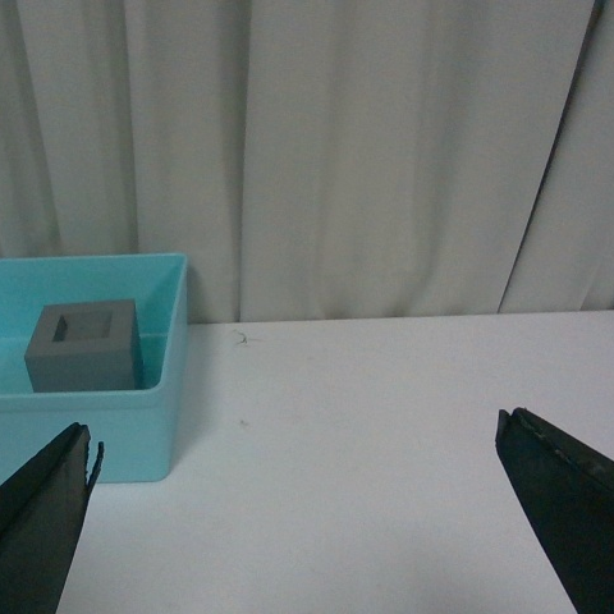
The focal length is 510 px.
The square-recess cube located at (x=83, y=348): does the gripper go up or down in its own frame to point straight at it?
Down.
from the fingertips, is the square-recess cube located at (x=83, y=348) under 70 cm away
Yes.
